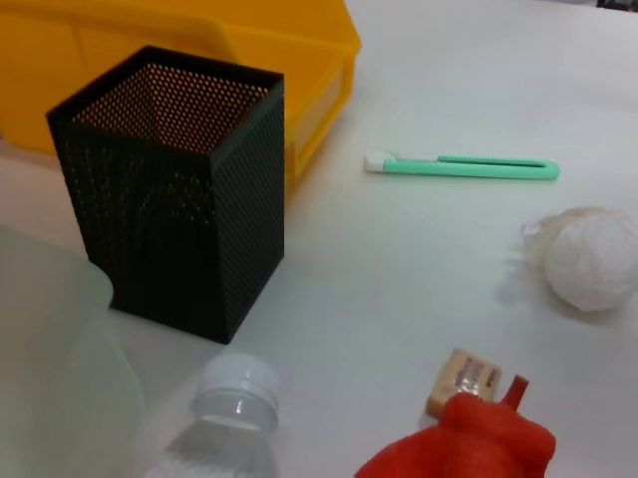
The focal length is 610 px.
Input: Measure the width of the pen holder from the image.
A: 181 mm
B: 100 mm
Output: B
Input: which one closer to camera, the pen holder or the knife?
A: the knife
B: the pen holder
Output: B
